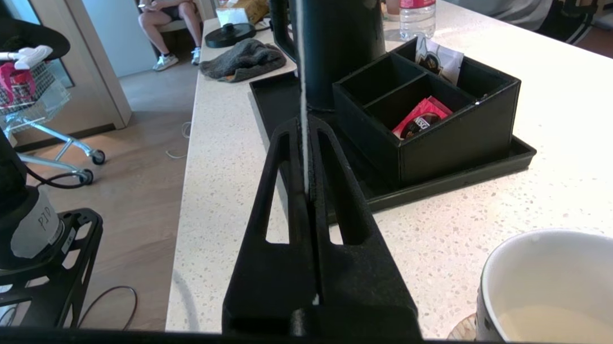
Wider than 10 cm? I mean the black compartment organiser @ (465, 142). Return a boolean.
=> True
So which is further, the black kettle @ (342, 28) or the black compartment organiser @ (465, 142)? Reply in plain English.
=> Depth comparison of the black kettle @ (342, 28) and the black compartment organiser @ (465, 142): the farther is the black kettle.
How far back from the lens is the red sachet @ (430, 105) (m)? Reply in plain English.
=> Seen from the camera, the red sachet @ (430, 105) lies at a depth of 0.372 m.
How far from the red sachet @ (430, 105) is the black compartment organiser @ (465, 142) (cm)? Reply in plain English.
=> The 3D distance between the black compartment organiser @ (465, 142) and the red sachet @ (430, 105) comes to 6.0 cm.
